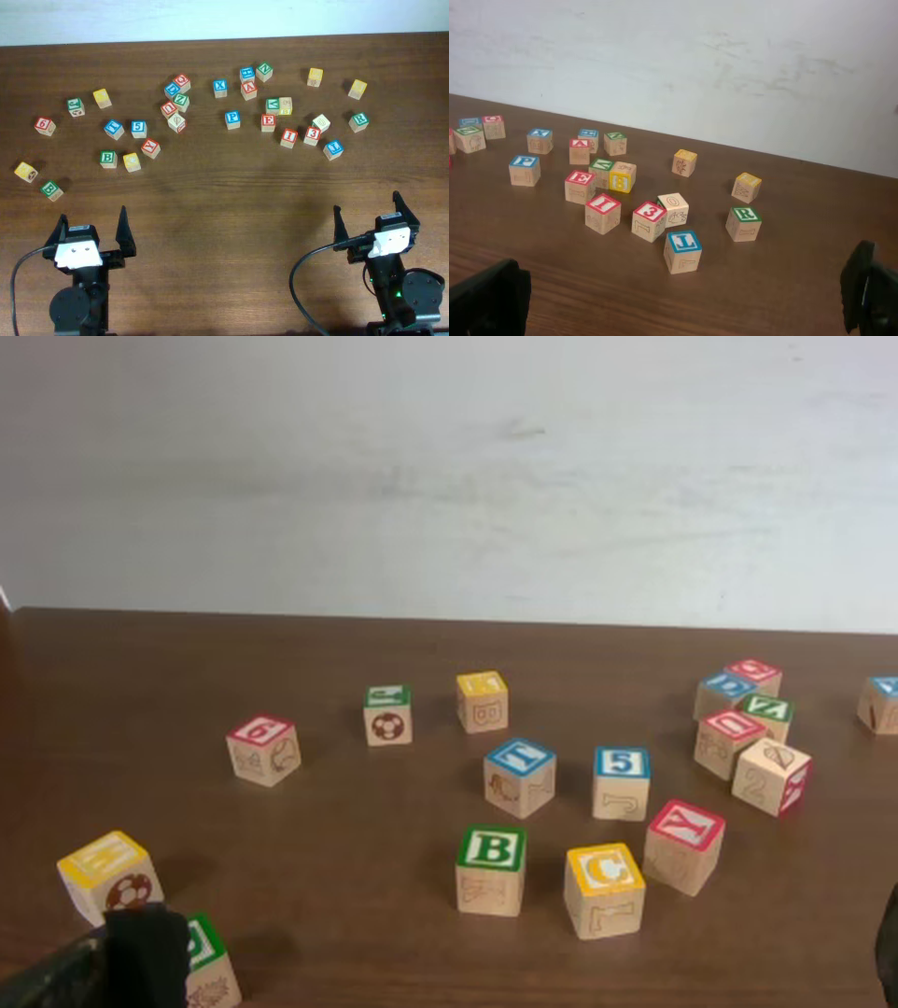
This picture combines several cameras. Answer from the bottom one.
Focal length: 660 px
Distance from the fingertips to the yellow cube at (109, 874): 28.3 cm.
